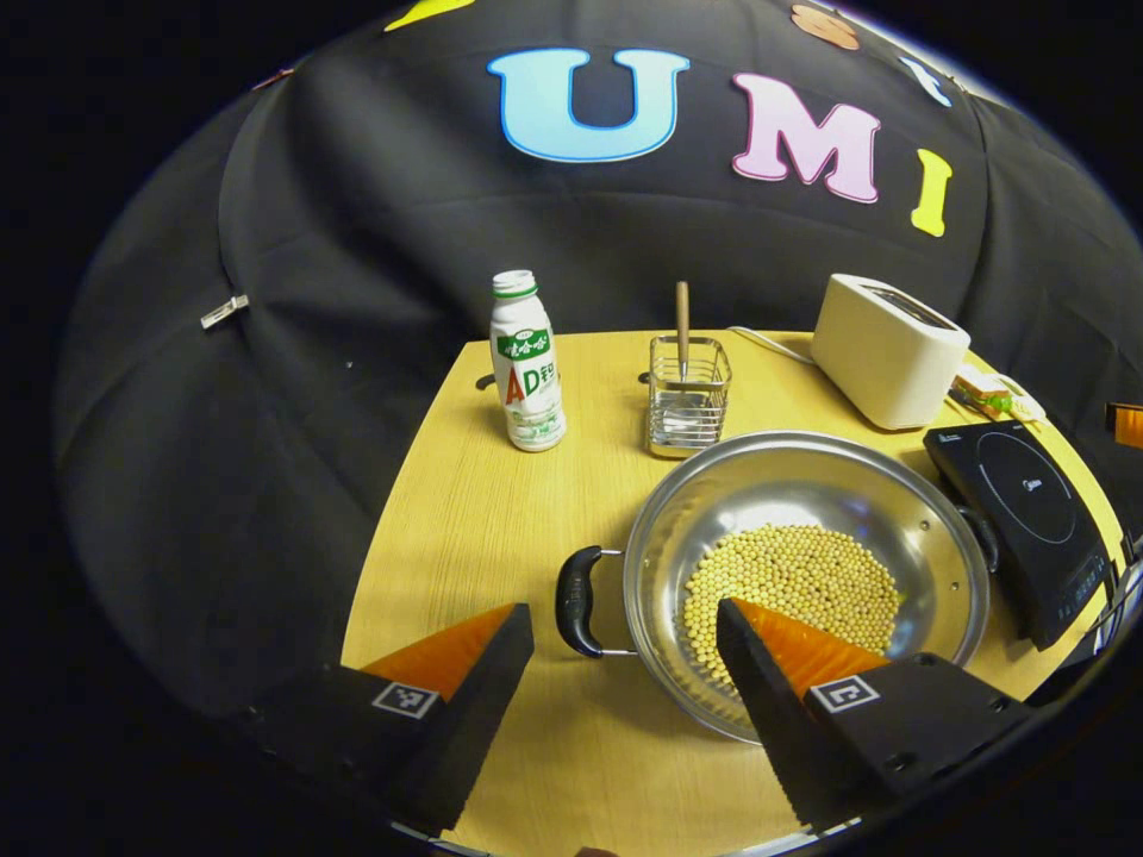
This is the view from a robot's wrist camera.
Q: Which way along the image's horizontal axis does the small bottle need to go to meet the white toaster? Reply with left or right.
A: right
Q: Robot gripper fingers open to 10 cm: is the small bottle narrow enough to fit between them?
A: yes
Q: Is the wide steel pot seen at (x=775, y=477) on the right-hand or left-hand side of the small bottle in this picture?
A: right
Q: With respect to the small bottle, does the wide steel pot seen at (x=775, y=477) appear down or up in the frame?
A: down
